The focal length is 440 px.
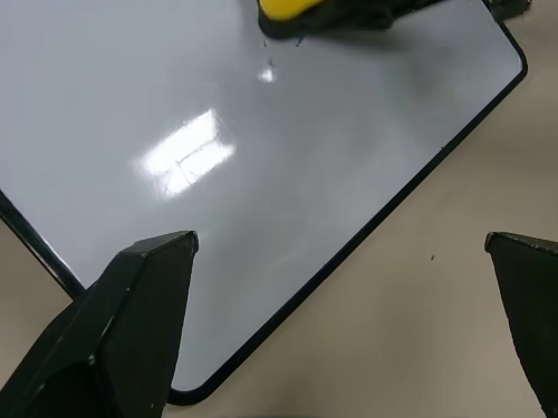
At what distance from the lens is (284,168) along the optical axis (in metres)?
0.185

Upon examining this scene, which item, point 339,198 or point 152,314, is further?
point 339,198

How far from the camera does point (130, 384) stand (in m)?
0.067

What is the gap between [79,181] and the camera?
0.503ft

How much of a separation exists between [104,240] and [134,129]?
4.2 cm

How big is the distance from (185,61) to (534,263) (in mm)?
145

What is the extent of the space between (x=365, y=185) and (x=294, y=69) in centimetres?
6.1

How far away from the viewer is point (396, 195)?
19.9 cm

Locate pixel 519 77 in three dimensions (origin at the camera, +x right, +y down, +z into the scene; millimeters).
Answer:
(141, -77, 247)

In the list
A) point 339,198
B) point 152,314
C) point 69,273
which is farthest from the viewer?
point 339,198

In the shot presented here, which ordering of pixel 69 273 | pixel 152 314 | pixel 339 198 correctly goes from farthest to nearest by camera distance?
pixel 339 198 > pixel 69 273 > pixel 152 314

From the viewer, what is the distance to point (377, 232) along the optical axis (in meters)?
0.200

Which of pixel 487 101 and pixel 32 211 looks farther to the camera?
pixel 487 101

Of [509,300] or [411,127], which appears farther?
[411,127]

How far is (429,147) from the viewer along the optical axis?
21.5cm

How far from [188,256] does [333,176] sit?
0.104 meters

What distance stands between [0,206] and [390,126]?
160 mm

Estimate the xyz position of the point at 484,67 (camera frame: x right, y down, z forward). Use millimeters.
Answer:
(115, -79, 238)

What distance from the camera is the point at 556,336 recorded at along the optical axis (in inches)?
2.84

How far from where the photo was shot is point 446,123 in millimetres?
222

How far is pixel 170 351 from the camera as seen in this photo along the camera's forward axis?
8.7 centimetres

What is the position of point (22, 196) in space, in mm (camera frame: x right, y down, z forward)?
(-82, -4, 147)
